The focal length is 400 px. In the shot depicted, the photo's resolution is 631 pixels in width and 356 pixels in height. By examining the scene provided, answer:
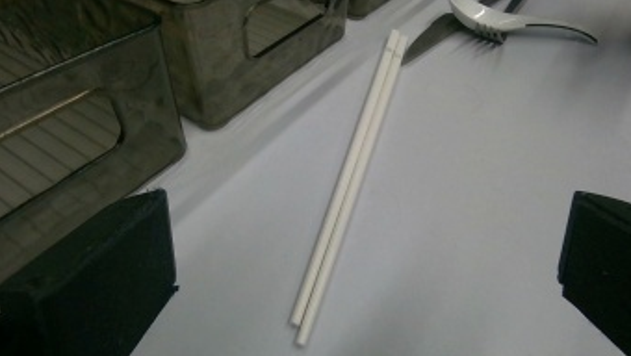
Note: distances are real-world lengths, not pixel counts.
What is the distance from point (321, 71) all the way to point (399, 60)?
6.0 cm

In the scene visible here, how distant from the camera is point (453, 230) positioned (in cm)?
19.6

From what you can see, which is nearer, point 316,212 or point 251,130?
point 316,212

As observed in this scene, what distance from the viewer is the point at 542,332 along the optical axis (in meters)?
0.163

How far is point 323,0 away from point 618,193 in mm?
215

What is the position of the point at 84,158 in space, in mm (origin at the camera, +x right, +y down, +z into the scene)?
(-123, -10, 217)

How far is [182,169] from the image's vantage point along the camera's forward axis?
0.219 m

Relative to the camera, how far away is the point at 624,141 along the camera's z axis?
246 millimetres

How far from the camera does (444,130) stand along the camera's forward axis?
24.7cm

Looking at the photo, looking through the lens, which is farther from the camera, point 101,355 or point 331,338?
point 331,338

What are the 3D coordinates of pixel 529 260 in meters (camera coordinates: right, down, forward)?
(0.102, 0.039, 0.186)

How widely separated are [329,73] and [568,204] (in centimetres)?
17.1

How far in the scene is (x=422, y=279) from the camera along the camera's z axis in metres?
0.178

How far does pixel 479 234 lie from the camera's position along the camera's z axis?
0.195 m

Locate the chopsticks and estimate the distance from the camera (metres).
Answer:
[351, 173], 0.220 metres

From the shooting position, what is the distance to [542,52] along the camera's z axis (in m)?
0.313

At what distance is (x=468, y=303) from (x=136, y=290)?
142 mm

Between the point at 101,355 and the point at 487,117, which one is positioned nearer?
the point at 101,355
